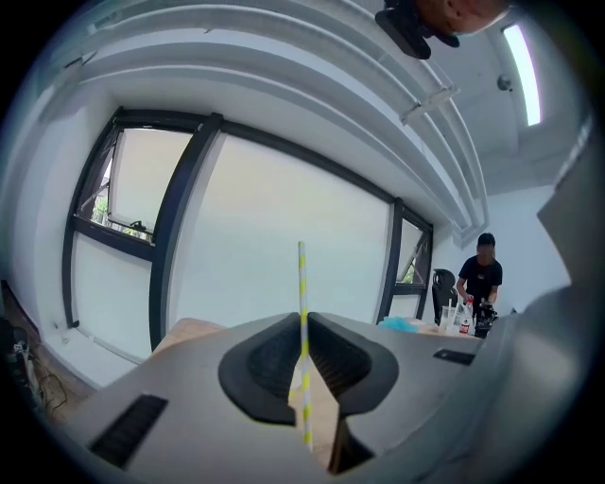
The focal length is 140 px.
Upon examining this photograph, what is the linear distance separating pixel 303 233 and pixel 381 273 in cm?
83.8

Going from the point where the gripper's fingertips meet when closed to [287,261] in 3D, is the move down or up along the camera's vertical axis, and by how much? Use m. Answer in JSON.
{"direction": "down", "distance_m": 0.082}

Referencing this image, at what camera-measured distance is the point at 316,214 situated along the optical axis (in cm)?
94.2

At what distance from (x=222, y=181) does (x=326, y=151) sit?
69.3 centimetres

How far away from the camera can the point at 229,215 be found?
2.432ft

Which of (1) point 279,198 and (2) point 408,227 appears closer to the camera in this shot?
(1) point 279,198

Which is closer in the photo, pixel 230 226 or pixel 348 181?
pixel 230 226

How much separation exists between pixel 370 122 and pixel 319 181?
54.5 cm

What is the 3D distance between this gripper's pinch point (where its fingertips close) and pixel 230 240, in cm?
74.2

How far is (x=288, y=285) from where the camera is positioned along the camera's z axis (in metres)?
0.846

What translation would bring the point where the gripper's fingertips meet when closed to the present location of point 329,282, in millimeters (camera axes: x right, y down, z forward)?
(194, 247, 844)

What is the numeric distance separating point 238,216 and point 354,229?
82.2cm

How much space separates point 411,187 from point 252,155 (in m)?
1.243

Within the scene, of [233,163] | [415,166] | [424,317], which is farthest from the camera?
[424,317]

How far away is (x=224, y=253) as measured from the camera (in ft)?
2.369

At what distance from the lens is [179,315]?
1.957ft

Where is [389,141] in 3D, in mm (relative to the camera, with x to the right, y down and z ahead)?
(659, -721, 825)

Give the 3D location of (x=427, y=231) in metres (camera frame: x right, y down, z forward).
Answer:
(1.668, -0.103, 1.500)

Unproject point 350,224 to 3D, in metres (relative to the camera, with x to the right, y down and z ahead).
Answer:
(0.381, -0.111, 1.049)

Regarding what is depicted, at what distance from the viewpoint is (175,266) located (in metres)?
0.615

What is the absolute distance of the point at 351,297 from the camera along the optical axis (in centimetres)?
102.4

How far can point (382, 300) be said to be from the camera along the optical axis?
3.624ft

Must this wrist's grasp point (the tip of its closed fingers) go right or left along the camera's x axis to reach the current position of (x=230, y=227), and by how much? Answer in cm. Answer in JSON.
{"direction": "left", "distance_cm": 39.6}

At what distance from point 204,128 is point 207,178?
1.006 feet

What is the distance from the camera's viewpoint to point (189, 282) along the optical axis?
0.641 meters

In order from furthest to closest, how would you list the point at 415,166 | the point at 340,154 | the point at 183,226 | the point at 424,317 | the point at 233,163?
the point at 424,317, the point at 415,166, the point at 340,154, the point at 233,163, the point at 183,226

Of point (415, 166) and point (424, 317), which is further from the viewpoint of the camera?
point (424, 317)
